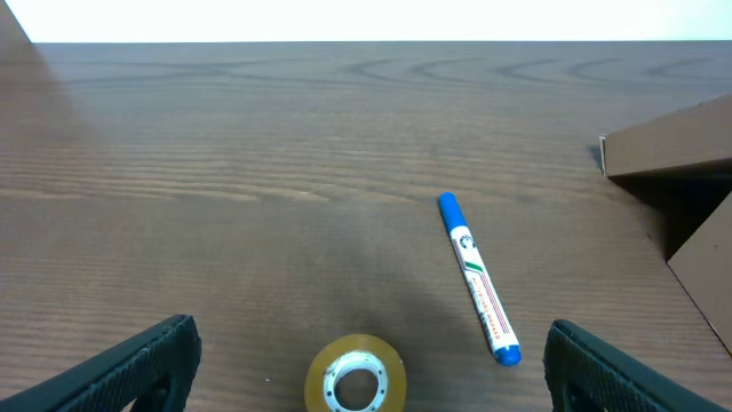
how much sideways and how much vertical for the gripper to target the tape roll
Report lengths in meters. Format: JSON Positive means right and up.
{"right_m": -0.007, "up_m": -0.099}
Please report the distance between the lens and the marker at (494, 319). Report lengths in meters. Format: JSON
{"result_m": 0.231}
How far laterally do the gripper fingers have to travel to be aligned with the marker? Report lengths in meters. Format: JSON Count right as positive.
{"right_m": 0.079}
